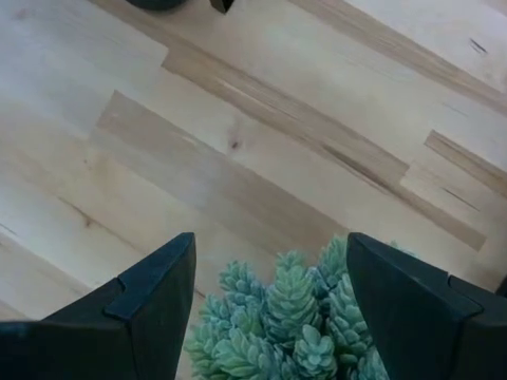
distance left right from fingers to the green succulent plant at (282, 318) (millimetres)?
Estimate: 3mm to the right.

How far is the green succulent plant at (282, 318) beyond where the jaws currently end, along the gripper axis (millimetres)?
About 14mm along the axis.

Report the green succulent plant at (282, 318)'s offset above or below the gripper's aim line in the gripper's frame. Give it in millimetres.
Should be 41mm down.

